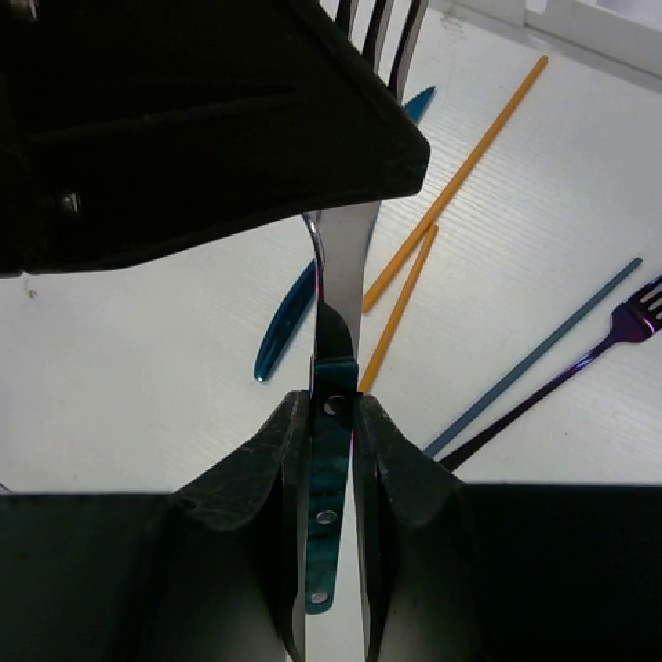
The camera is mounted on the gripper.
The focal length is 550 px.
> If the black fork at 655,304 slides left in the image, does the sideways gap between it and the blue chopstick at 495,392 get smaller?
Yes
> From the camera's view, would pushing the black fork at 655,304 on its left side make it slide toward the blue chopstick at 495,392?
No
